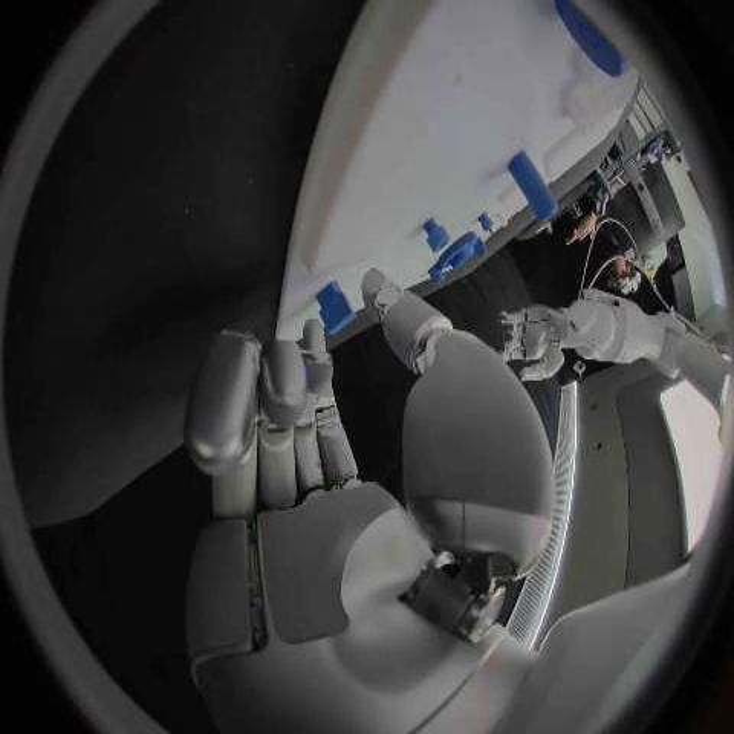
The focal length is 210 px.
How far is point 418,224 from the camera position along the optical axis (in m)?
0.11

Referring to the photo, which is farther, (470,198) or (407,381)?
(407,381)

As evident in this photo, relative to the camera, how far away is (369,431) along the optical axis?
68.5 centimetres

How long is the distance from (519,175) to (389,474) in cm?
70.5

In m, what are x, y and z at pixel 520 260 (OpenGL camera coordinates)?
(1.865, 0.989, -1.860)

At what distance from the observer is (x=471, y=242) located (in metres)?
0.22

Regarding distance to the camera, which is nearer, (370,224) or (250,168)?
(250,168)

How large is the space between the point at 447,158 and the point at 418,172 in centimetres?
1.5

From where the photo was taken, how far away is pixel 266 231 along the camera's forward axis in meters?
0.08

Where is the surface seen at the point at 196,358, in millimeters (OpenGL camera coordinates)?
(-114, 4, -115)

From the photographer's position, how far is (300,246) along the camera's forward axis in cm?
8.6

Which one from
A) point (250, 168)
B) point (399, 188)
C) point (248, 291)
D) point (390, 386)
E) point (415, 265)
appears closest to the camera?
point (250, 168)

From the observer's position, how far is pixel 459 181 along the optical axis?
0.280 feet

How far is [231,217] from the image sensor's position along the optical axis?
6.1cm

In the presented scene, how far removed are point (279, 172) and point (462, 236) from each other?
23.6cm

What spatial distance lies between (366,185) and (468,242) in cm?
21.7

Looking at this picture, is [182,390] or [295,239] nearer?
[295,239]

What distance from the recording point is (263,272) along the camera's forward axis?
3.92 inches

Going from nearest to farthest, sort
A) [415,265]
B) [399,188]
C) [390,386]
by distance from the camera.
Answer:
[399,188] < [415,265] < [390,386]

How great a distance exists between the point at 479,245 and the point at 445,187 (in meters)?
0.24

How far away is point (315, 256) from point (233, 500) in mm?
87

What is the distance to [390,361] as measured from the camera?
790 mm

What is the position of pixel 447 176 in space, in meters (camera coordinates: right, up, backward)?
(0.041, 0.072, -0.077)
